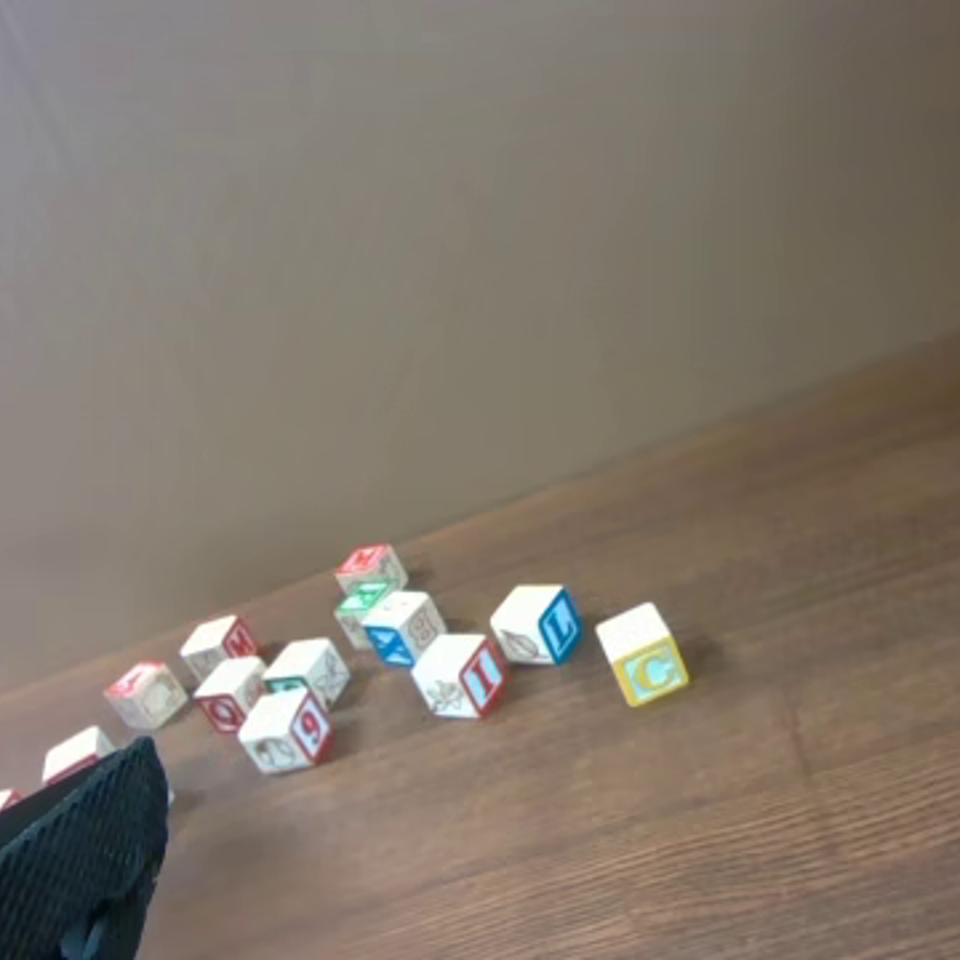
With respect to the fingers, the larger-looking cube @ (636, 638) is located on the right.
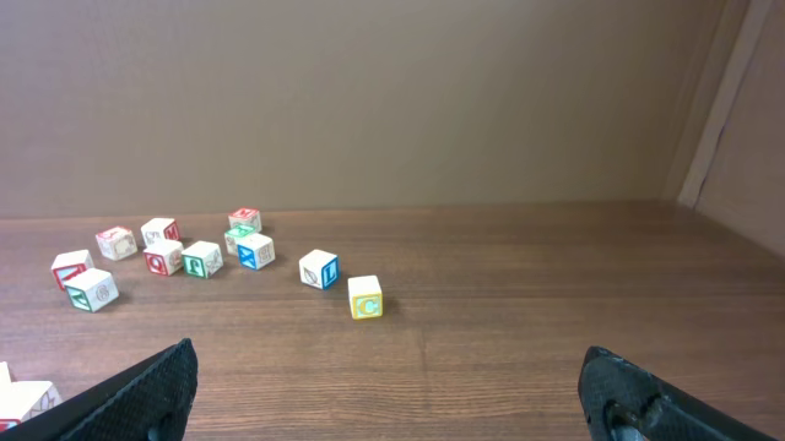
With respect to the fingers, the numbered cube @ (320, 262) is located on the left.
